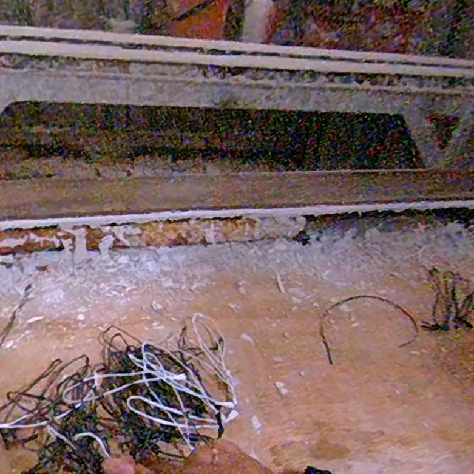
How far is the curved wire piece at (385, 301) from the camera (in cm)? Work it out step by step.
Endpoints: (321, 342), (415, 318)
Real size ~ 12.9 cm
Apparent size = sqrt((415 - 321)**2 + (342 - 318)**2) = 97 px
Focal length ~ 460 px
Distance from the camera = focal length * real size / apparent size = 460 * 12.9 / 97 = 61.2 cm
